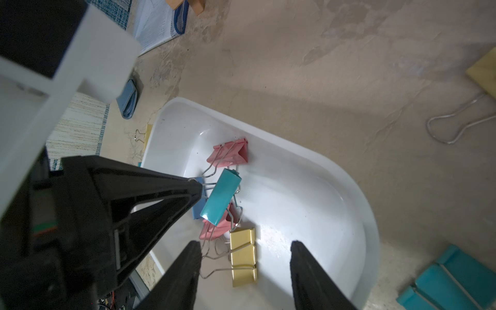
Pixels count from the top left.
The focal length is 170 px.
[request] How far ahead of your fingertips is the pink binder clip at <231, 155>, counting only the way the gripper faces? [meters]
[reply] Roughly 0.118m ahead of the tips.
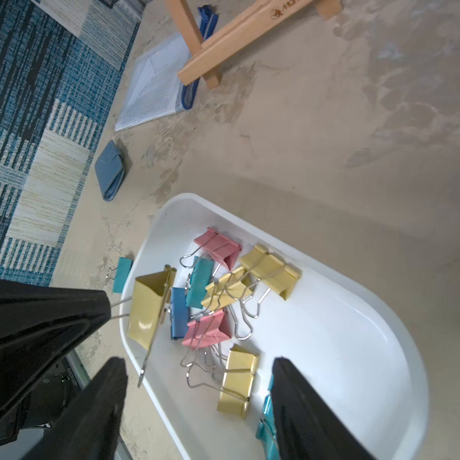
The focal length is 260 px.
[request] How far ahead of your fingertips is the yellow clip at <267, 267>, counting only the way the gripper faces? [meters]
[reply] Roughly 0.134m ahead of the tips.
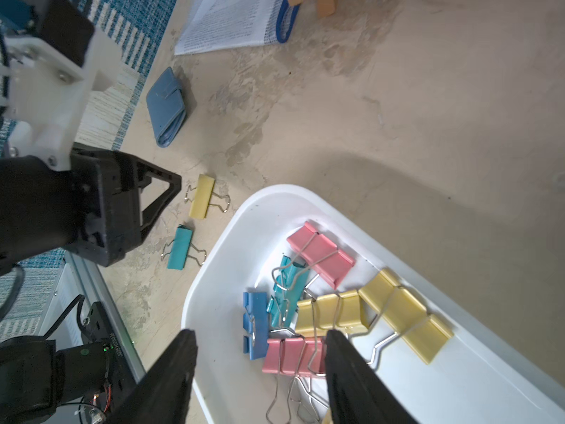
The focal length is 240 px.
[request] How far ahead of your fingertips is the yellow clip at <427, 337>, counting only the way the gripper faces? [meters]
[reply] Roughly 0.036m ahead of the tips.
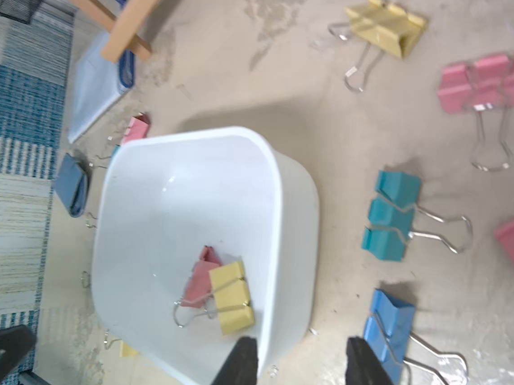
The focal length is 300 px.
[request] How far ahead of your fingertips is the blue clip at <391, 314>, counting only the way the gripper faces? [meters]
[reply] Roughly 0.066m ahead of the tips.
